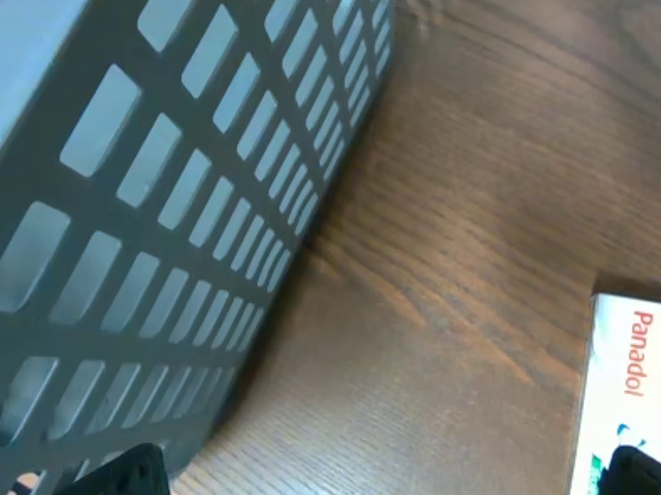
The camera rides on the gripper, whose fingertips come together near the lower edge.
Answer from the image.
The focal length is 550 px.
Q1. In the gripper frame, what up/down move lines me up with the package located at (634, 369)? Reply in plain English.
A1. For the arm to point straight at the package located at (634, 369), its up/down shift in the gripper's frame is 101 millimeters down.

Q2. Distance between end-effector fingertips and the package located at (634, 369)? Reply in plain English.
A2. From the end effector fingertips to the package located at (634, 369) it is 248 millimeters.

